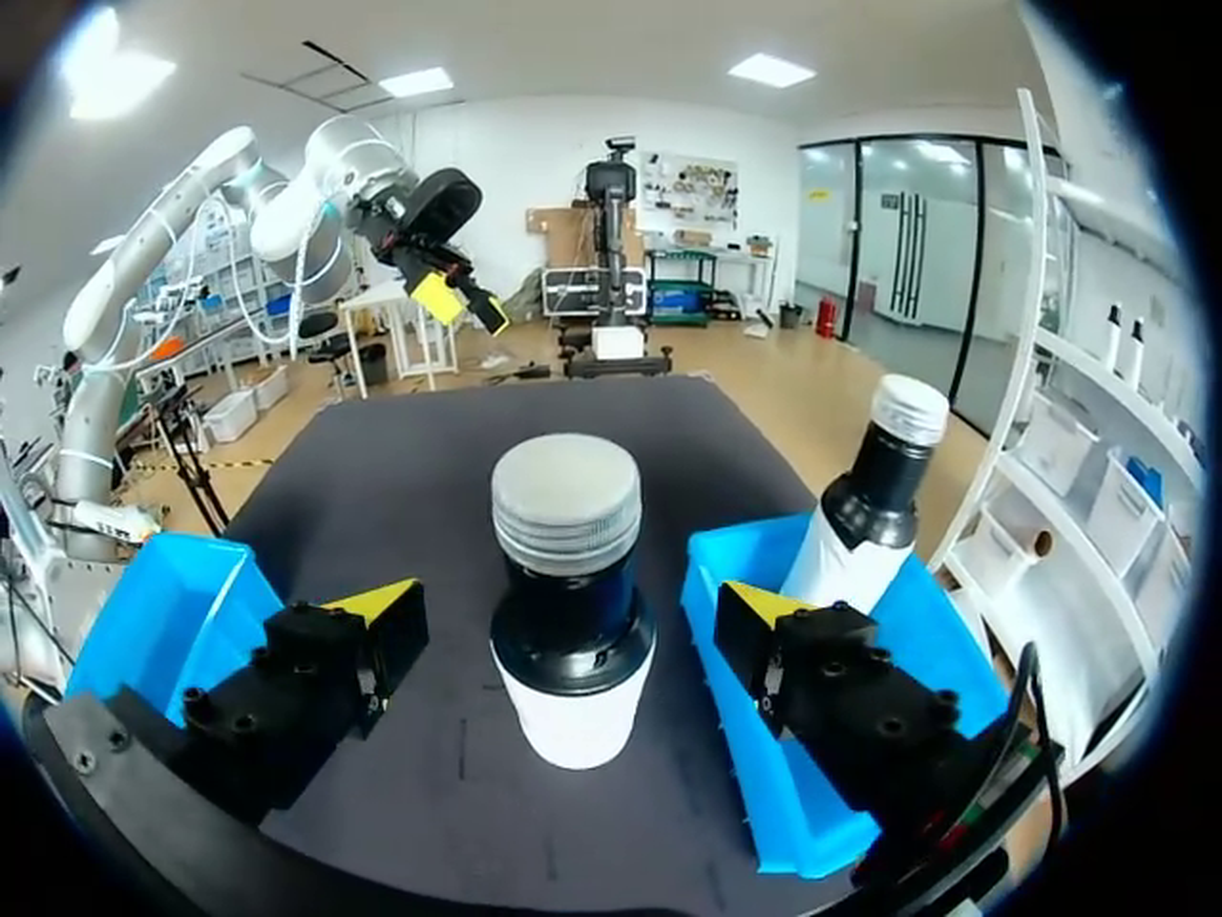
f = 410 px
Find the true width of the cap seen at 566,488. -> About 0.037 m
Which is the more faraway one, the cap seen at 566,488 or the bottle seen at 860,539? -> The bottle
